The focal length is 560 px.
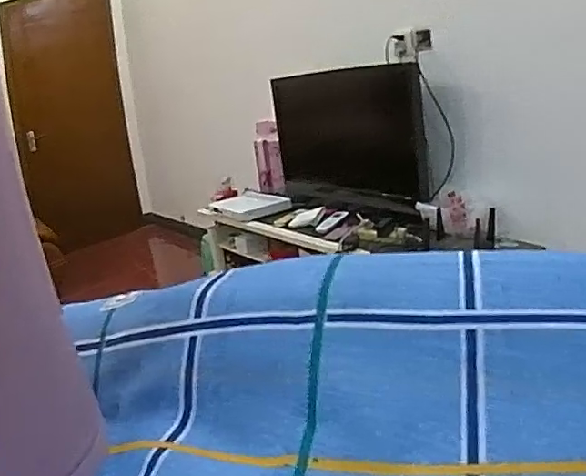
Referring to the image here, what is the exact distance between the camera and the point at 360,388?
26.7 cm

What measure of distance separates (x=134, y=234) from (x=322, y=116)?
282.7cm

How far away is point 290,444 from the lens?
25.8cm

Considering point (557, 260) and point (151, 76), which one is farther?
point (151, 76)

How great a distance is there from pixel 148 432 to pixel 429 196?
153.4 centimetres

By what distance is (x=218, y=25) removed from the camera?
2852 millimetres

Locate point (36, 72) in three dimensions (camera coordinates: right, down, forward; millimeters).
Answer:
(-2013, -1377, 3923)

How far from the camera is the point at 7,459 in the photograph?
224mm

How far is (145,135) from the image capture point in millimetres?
4213

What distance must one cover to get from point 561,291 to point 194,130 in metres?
3.305

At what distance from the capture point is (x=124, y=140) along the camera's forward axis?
4.374 metres

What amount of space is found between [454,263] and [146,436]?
7.87 inches

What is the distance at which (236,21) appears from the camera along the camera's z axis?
2699 mm

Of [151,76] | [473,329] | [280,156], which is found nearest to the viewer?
[473,329]

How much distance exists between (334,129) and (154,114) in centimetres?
235.9

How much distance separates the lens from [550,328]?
25.9cm

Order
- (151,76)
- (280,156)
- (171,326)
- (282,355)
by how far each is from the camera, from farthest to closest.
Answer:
(151,76)
(280,156)
(171,326)
(282,355)

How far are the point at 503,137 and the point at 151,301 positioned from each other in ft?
4.691

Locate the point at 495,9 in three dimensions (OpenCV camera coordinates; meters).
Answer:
(0.552, -0.701, 1.470)

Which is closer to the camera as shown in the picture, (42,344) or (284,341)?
(42,344)

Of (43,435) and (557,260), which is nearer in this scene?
(43,435)

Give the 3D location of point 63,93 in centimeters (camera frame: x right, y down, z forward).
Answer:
(-182.0, -120.9, 405.9)

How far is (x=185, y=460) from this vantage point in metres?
0.257
